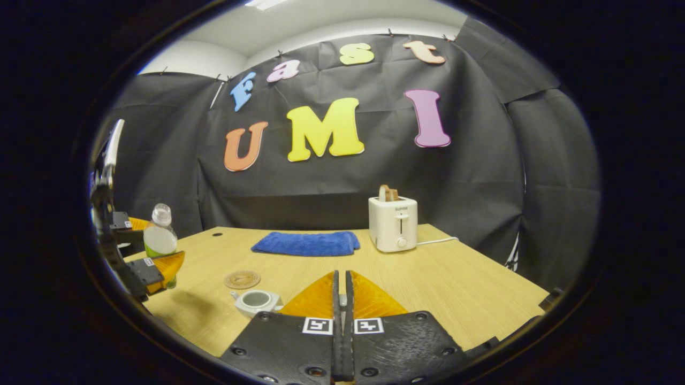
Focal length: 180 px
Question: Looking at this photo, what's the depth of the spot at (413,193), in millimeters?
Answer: 696 millimeters

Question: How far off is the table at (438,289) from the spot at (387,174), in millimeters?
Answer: 542 millimeters

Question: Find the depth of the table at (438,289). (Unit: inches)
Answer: 11.1 inches

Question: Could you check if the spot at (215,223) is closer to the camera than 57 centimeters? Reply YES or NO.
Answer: NO

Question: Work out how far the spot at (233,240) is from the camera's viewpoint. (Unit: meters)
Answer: 0.665 meters

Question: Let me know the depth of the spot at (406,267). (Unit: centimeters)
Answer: 40.3 centimeters

